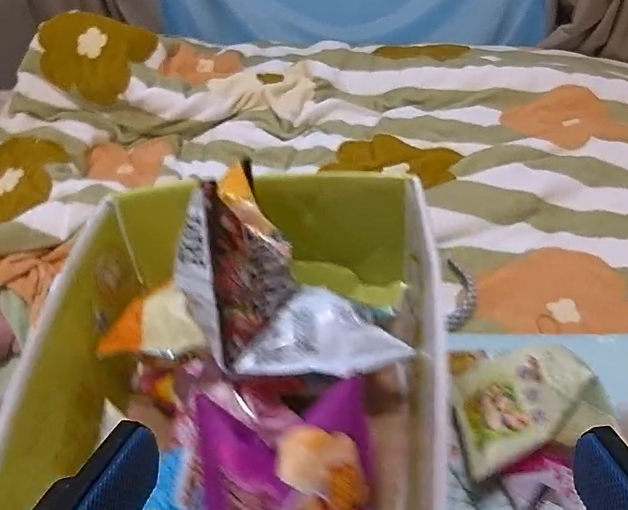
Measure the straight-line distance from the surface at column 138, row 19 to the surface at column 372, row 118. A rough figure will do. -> 84 cm
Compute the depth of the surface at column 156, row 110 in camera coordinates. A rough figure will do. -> 103 cm
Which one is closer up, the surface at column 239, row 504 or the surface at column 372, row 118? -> the surface at column 239, row 504
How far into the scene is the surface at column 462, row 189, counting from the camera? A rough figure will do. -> 77 cm
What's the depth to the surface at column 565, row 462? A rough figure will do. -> 28 cm
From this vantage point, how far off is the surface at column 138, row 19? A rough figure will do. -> 129 cm
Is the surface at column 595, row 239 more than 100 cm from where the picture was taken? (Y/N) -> N
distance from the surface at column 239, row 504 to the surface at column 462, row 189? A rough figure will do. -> 66 cm
